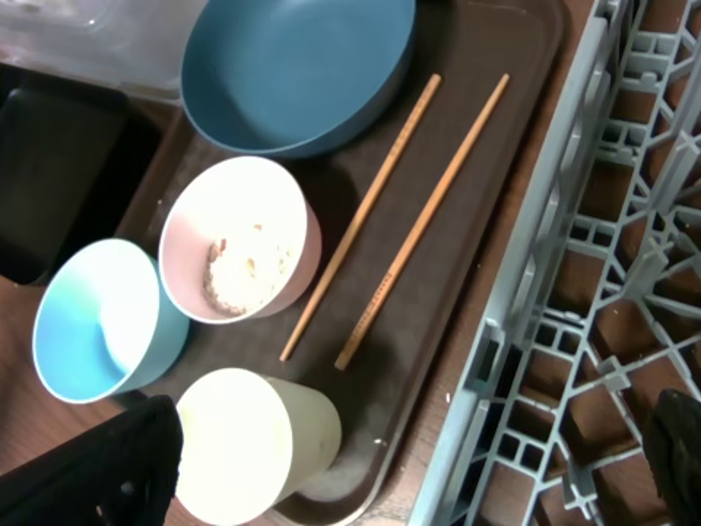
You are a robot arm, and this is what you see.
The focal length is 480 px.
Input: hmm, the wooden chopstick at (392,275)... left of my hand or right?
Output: left
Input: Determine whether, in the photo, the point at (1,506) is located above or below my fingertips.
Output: below
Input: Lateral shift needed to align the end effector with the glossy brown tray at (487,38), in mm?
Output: right: 59mm
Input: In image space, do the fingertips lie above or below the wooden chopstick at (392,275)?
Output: below
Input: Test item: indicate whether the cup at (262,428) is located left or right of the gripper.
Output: left
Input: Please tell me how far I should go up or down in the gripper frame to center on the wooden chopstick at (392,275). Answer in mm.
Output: down: 72mm
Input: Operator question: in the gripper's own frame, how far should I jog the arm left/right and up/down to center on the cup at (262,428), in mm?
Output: left: 73mm / down: 103mm
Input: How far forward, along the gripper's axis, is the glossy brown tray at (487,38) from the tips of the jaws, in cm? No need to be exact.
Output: 32cm
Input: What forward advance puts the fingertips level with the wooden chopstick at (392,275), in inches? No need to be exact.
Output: 9in
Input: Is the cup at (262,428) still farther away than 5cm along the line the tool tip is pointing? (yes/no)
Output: yes
